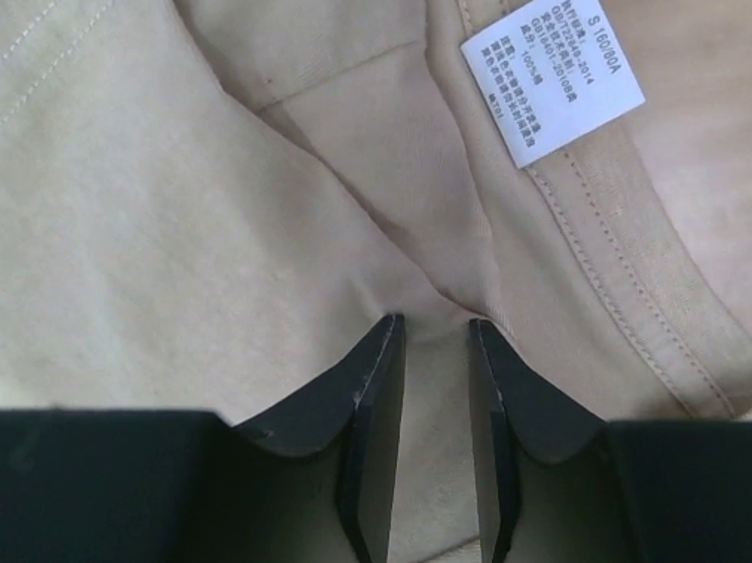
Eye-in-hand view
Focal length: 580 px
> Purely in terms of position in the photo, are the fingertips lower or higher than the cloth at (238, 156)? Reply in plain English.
In the photo, the fingertips appear lower than the cloth at (238, 156).
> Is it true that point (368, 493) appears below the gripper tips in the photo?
yes
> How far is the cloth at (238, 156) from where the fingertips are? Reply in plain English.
roughly 6.5 centimeters
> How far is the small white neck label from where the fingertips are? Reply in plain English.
roughly 7.0 centimeters
